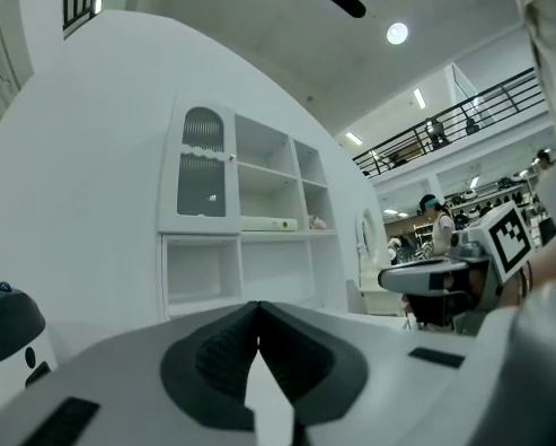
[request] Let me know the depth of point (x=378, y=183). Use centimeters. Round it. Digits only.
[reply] 396
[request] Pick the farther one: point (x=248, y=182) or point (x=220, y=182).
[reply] point (x=248, y=182)
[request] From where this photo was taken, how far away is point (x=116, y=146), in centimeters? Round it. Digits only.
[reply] 55
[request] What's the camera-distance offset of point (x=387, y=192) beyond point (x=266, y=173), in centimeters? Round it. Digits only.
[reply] 306
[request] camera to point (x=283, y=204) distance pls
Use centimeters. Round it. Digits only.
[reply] 100
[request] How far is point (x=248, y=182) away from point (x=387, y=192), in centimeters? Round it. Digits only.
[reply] 417
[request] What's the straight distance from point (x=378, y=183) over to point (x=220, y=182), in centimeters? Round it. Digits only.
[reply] 440
